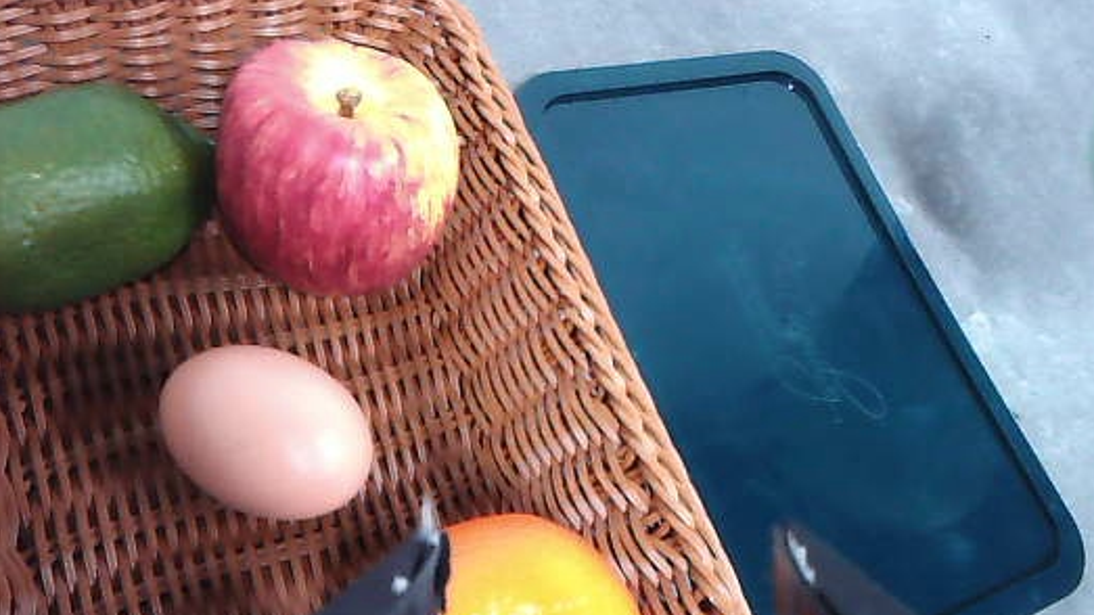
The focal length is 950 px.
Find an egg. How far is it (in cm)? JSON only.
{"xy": [264, 434], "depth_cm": 25.1}
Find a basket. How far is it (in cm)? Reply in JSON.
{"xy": [549, 350], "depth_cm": 29.7}
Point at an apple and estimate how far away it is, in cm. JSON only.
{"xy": [335, 164], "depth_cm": 26.3}
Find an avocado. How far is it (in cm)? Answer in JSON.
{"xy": [59, 193], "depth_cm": 24.9}
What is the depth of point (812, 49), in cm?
48.6
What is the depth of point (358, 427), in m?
0.27
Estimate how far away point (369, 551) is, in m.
0.29
